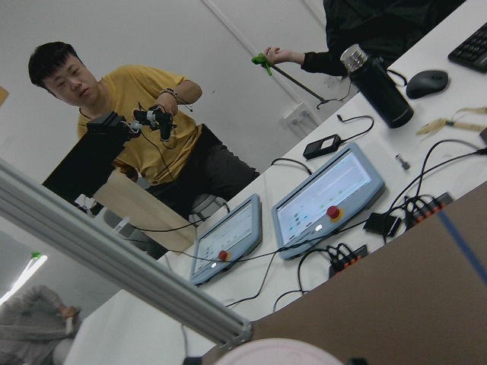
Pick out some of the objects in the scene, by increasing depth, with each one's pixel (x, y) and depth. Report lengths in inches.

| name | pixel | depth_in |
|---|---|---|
| brown cardboard sheet | [418, 298] | 18.1 |
| black power strip | [427, 210] | 24.3 |
| small black electronic device | [384, 224] | 27.1 |
| black power strip | [362, 252] | 27.1 |
| black thermos bottle | [370, 78] | 31.7 |
| teach pendant tablet | [348, 184] | 32.8 |
| black computer mouse | [424, 83] | 33.8 |
| small black electronic device | [329, 144] | 40.4 |
| teach pendant tablet | [233, 237] | 42.8 |

